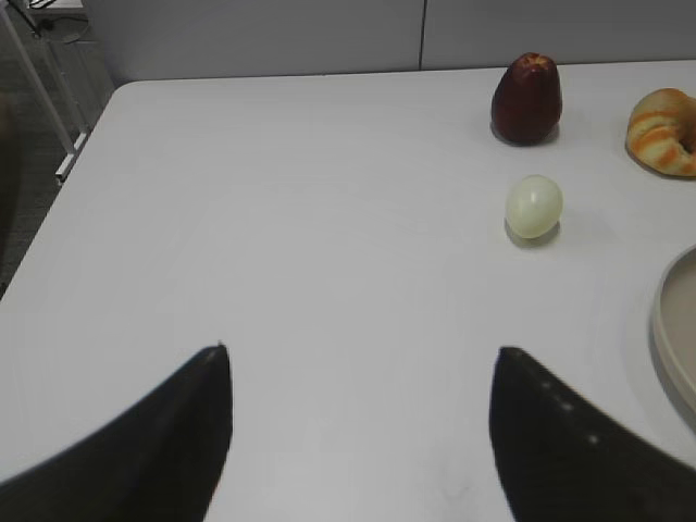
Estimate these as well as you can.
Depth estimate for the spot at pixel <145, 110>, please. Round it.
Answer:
63 centimeters
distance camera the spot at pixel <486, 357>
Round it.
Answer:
38 centimeters
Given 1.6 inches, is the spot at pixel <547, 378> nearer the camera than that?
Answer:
no
